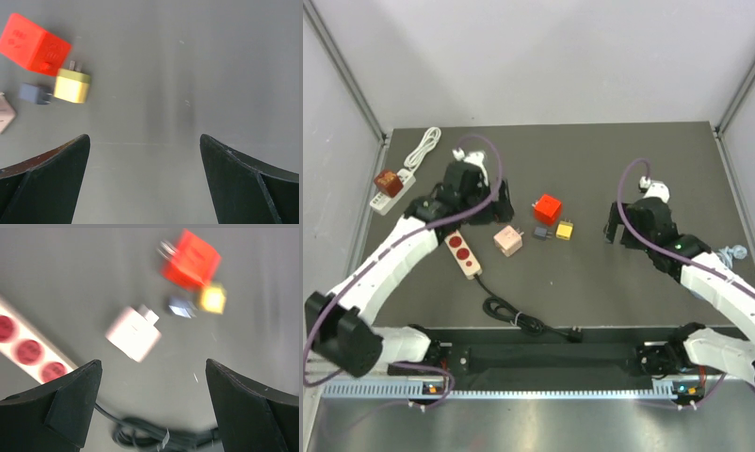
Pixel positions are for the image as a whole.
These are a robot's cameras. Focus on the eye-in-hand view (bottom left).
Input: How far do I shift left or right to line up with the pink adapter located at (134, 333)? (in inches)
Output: left by 1.1
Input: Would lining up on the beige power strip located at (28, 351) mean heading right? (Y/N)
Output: N
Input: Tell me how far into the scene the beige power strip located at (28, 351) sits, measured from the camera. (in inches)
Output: 9.9
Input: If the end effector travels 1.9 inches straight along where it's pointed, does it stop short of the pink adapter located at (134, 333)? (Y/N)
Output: Y
